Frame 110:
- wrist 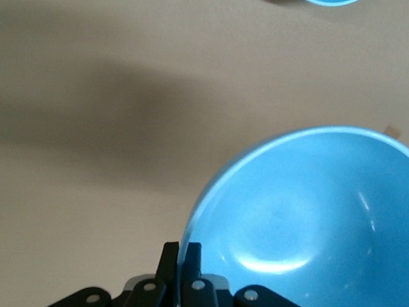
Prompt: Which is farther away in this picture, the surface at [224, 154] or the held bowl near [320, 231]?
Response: The surface at [224, 154].

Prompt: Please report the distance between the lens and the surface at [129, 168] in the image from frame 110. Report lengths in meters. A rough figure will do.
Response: 0.37 meters.

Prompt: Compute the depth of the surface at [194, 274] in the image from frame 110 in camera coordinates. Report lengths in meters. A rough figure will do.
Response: 0.13 meters.

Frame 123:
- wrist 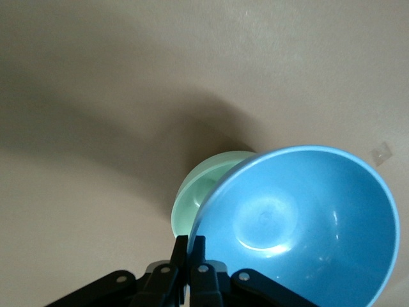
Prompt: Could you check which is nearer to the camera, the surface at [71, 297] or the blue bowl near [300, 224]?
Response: The surface at [71, 297].

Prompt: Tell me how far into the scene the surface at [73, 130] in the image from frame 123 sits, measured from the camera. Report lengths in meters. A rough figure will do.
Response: 0.24 meters.

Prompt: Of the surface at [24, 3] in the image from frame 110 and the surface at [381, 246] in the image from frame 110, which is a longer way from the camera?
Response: The surface at [24, 3] in the image from frame 110.

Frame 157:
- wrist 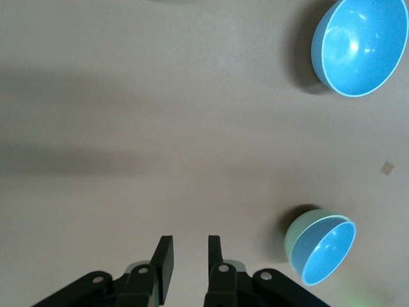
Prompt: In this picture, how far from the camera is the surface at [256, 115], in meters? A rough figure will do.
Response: 0.37 meters.

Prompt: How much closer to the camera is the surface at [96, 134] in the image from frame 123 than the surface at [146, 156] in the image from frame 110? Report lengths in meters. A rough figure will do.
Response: 0.12 meters.

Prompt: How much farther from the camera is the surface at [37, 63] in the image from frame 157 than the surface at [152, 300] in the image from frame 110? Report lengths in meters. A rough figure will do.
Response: 0.17 meters.

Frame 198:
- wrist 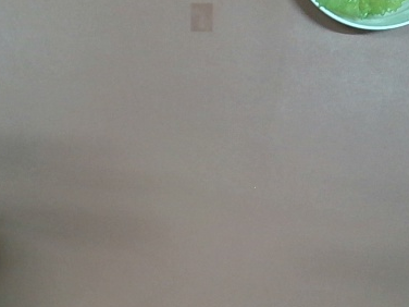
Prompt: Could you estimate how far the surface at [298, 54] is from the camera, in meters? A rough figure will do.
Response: 0.48 meters.

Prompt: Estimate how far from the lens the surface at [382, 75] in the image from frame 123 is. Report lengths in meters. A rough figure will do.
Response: 0.26 meters.

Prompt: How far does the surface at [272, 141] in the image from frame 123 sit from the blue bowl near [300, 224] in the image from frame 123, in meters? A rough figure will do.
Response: 0.12 meters.

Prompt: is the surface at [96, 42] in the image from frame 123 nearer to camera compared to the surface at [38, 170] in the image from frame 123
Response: Yes.

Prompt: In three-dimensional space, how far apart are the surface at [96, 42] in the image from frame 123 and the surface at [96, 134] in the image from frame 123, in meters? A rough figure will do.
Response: 0.08 meters.

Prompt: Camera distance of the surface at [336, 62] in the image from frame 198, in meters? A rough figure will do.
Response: 0.48 meters.

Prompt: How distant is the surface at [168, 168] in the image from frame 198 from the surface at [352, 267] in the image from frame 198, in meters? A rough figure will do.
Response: 0.26 meters.

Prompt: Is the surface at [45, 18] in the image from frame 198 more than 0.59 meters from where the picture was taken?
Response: No.

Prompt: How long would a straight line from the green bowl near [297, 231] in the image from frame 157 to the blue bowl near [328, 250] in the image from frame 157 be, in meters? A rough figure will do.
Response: 0.11 meters.

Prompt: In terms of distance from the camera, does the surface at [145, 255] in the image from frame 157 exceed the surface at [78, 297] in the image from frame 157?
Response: Yes.

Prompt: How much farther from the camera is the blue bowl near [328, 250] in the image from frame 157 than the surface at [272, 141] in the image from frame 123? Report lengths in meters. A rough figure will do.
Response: 0.19 meters.

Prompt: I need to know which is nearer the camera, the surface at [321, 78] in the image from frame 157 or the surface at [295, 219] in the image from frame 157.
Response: The surface at [321, 78] in the image from frame 157.

